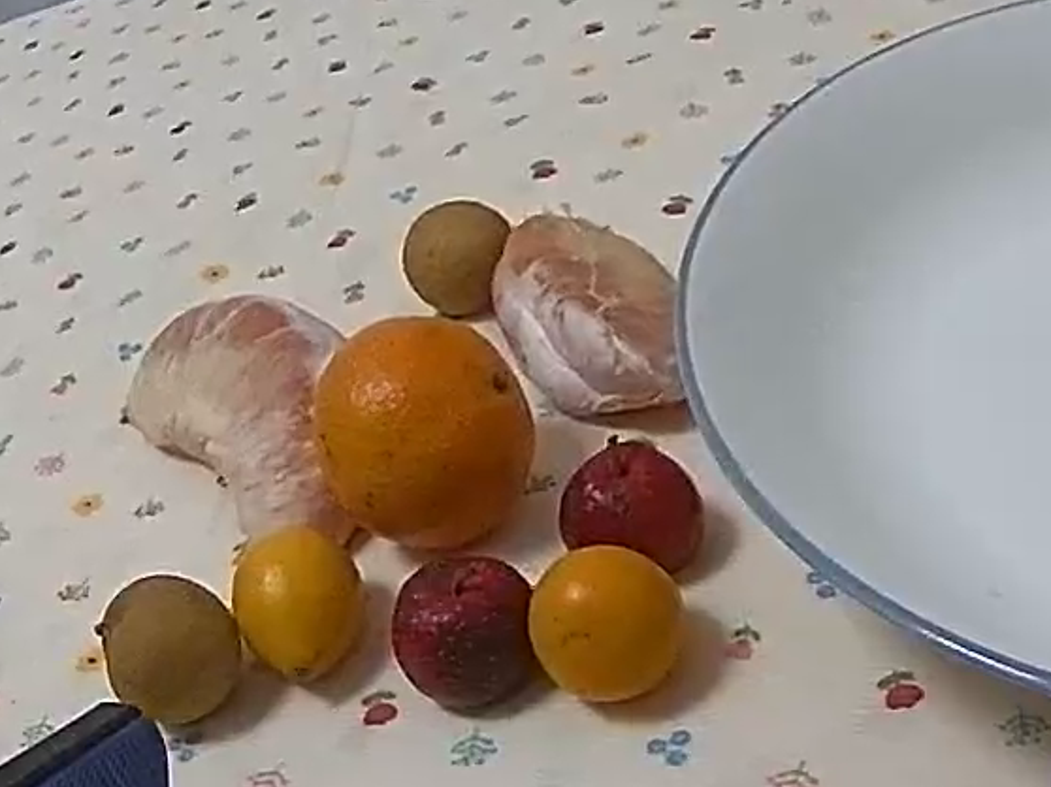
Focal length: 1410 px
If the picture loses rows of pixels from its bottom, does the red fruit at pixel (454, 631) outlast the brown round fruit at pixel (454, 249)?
no

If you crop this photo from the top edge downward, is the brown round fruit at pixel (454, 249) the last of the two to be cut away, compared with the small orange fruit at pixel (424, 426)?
no

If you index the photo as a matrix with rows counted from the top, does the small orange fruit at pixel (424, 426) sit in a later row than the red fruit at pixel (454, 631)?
no

